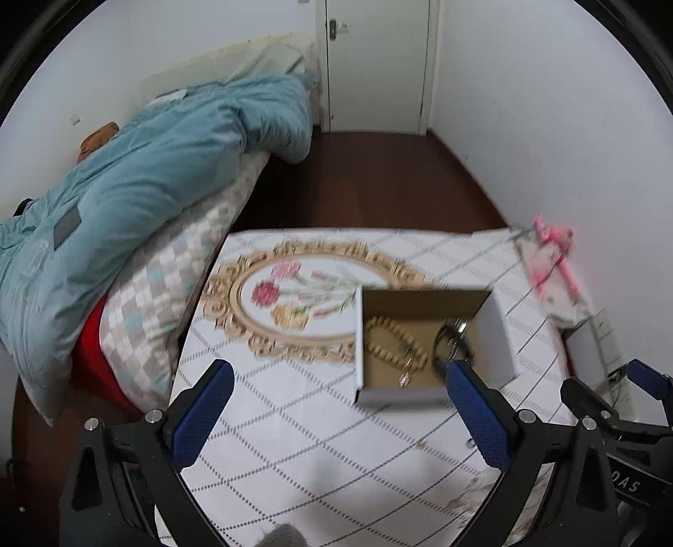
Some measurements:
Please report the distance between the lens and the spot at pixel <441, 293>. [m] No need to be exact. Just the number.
0.29
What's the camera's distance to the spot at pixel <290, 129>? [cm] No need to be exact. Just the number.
76
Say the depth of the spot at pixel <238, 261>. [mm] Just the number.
410
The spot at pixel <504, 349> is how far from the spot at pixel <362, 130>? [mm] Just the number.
2186
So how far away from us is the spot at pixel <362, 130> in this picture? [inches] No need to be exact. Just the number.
76
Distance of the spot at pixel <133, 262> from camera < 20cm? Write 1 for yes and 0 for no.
0
